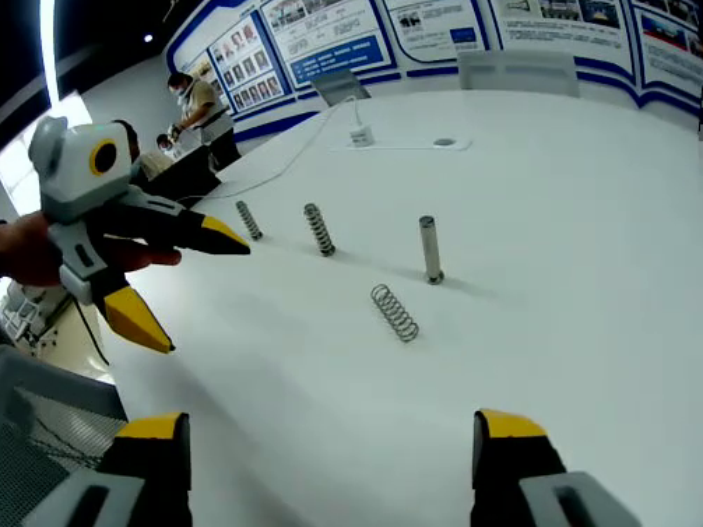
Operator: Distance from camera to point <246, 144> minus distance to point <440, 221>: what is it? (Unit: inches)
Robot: about 129.9 in
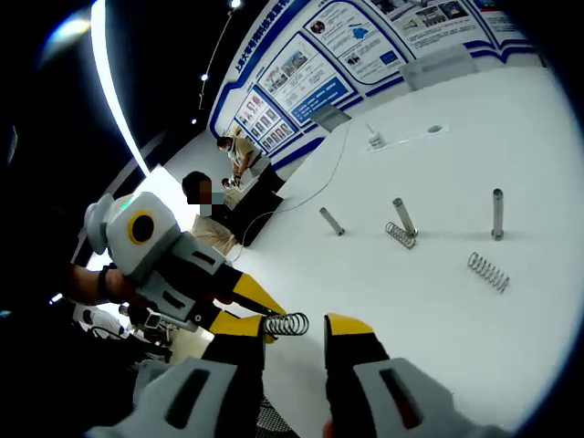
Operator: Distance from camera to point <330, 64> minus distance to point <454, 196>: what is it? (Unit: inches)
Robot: about 55.1 in
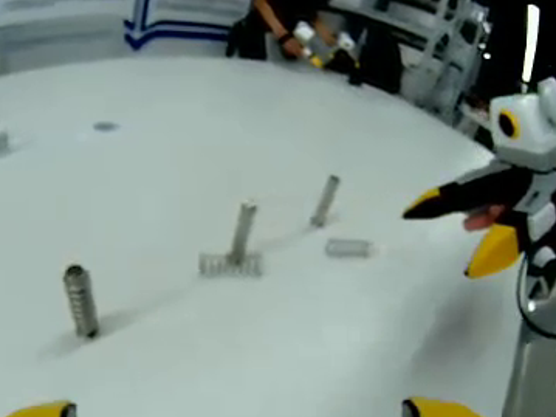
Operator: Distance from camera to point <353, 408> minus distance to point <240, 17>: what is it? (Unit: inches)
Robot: about -88.2 in
